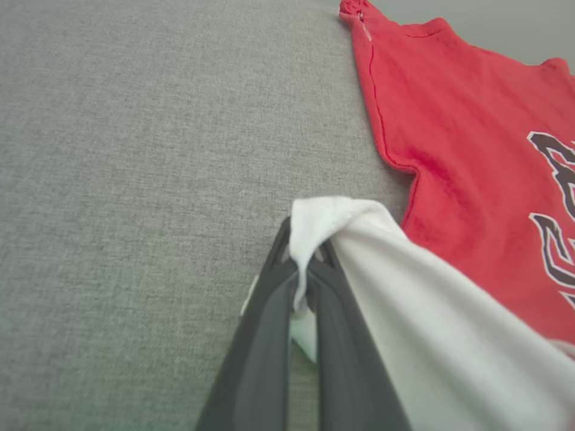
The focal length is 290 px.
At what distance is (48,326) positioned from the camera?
0.10 metres

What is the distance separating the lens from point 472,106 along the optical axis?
20.7 cm

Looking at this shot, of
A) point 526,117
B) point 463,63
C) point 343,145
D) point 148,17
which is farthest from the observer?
point 463,63

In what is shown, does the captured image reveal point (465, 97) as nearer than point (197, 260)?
No

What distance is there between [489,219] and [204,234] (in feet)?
0.47

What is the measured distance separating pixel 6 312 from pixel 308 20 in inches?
10.65

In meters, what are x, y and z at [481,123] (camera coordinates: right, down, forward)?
(0.137, -0.065, 0.199)

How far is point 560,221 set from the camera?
0.544 ft

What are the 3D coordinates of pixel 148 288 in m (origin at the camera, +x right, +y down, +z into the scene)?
(-0.050, 0.027, 0.107)

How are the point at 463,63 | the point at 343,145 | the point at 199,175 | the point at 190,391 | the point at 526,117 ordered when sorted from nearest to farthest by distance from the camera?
1. the point at 190,391
2. the point at 199,175
3. the point at 343,145
4. the point at 526,117
5. the point at 463,63

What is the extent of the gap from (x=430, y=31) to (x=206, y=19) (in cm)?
20.4

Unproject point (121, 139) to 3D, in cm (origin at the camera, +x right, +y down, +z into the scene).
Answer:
(-7.7, -3.6, 13.5)

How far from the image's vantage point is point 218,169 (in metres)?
0.14

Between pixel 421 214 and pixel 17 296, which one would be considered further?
pixel 421 214

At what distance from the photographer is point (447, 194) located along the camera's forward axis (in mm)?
156

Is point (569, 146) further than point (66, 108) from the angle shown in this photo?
Yes

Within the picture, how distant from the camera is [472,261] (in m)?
0.14

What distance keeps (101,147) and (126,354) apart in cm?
9.0

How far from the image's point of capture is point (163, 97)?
0.506 ft

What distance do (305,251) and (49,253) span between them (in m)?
0.09

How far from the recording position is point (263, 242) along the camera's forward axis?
0.405 ft

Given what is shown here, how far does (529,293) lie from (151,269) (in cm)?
16.9

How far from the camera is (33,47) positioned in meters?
0.16
